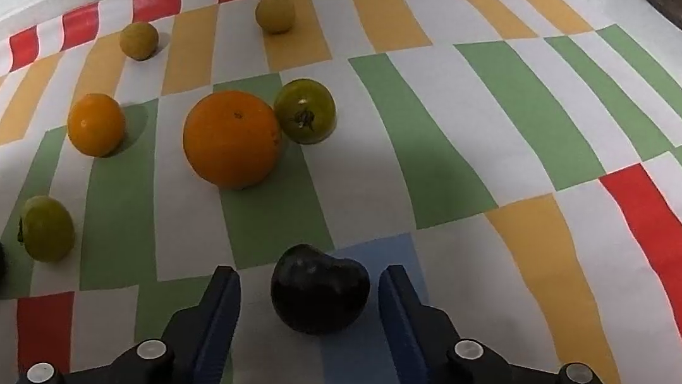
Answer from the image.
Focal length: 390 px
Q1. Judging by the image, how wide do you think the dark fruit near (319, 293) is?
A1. 2.9 centimeters.

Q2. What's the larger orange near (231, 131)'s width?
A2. 3.9 centimeters.

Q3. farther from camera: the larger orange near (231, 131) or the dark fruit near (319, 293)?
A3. The larger orange.

